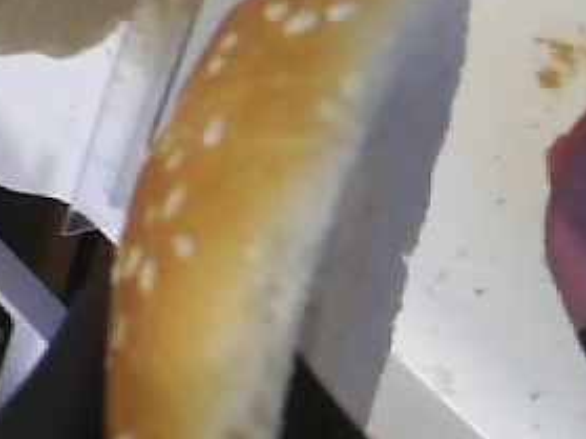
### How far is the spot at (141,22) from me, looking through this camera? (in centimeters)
30.4 cm.

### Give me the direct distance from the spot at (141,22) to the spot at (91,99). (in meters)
0.047 m.

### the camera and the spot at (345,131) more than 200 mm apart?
No.

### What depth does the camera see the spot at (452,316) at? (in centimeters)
27.0 cm.

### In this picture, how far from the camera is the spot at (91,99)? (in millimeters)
341 mm.

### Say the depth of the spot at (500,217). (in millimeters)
254 mm.

